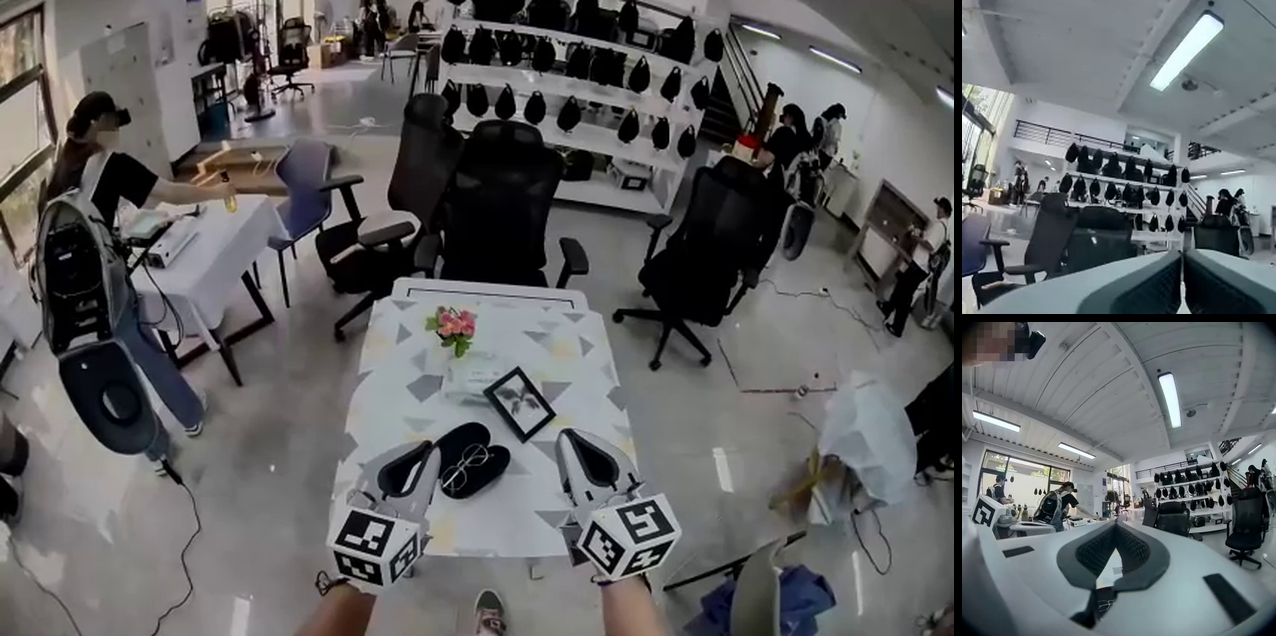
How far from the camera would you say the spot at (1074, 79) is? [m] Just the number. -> 3.06
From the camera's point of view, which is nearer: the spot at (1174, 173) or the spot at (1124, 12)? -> spot at (1124, 12)
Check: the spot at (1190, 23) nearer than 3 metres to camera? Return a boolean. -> true
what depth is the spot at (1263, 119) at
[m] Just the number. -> 2.74
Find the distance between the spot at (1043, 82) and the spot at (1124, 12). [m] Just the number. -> 2.16
